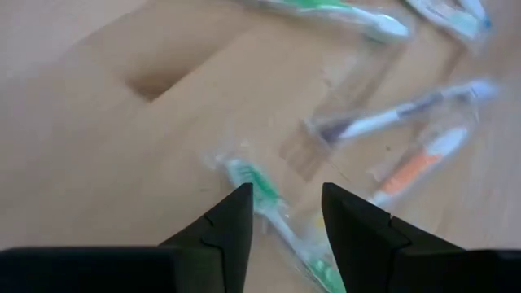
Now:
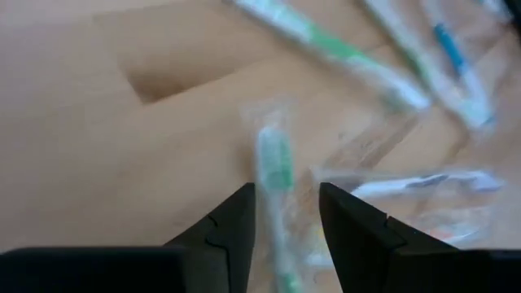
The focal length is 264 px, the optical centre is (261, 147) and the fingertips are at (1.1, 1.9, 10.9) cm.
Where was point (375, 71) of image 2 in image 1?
[350, 11]
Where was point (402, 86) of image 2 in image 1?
[380, 18]
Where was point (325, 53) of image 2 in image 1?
[295, 7]
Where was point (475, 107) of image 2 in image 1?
[465, 17]
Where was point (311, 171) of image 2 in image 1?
[303, 123]
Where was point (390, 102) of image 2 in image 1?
[372, 38]
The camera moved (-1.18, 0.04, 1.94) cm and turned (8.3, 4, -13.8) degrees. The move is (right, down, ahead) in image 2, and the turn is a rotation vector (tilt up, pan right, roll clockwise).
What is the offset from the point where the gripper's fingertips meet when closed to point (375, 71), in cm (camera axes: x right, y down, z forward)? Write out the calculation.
Match in image 1: (350, 11)
Lens distortion: small
Corrected for the turn = (350, 11) rotated by (-8.3, -4, 13.8) degrees = (349, 79)
Shift in x = 349 - 375 = -26 px
Pixels from centre = 349 - 261 = 88 px
Depth = (focal length × move right - pixels from centre × move ahead) / shift = (264 × (-1.18) - 88 × 1.94) / (-26) = (-311.52 - 170.72) / (-26) = -482.24 / (-26) = 18.5 cm
Right of the camera ≈ 8.1 cm
Down from the camera ≈ -5.5 cm
From the fingertips = (right, down, depth) - fingertips = (8.1, -5.5, 18.5) - (1.1, 1.9, 10.9) = (7.0, -7.4, 7.6) cm
Would closing now pinch that exact spot? no
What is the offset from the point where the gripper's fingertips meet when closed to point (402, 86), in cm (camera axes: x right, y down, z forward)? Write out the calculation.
Match in image 1: (380, 18)
Lens distortion: small
Corrected for the turn = (380, 18) rotated by (-8.3, -4, 13.8) degrees = (374, 92)
Shift in x = 374 - 402 = -28 px
Pixels from centre = 374 - 261 = 113 px
Depth = (focal length × move right - pixels from centre × move ahead) / shift = (264 × (-1.18) - 113 × 1.94) / (-28) = (-311.52 - 219.22) / (-28) = -530.74 / (-28) = 19.0 cm
Right of the camera = (x - centre x) × depth / focal length = (402 - 261) × 19.0 / 264 = 10.1 cm
Down from the camera = (y - centre y) × depth / focal length = (86 - 147) × 19.0 / 264 = -4.4 cm
From the fingertips = (right, down, depth) - fingertips = (10.1, -4.4, 19.0) - (1.1, 1.9, 10.9) = (9.0, -6.3, 8.1) cm
Would closing now pinch that exact spot? no
